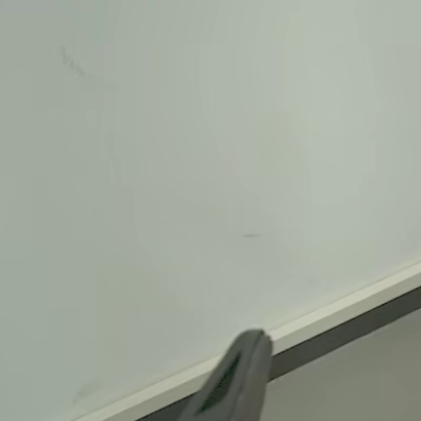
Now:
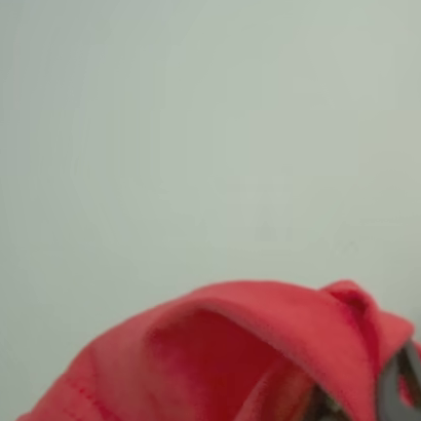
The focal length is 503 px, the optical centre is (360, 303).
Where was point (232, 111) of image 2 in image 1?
out of view
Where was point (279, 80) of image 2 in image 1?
out of view
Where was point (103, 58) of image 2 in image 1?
out of view
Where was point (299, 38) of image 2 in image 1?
out of view
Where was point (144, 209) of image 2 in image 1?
out of view
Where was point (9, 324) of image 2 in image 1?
out of view
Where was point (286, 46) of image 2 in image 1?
out of view
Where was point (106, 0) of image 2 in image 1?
out of view
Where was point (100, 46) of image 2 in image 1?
out of view
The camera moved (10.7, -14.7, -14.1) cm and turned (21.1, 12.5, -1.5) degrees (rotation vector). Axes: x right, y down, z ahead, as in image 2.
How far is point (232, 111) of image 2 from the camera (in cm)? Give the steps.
Same point in image 1: out of view, so can't triangulate
Estimated depth ≈ 44.8 cm
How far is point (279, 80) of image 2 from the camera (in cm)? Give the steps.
Same point in image 1: out of view, so can't triangulate
Estimated depth ≈ 46.3 cm
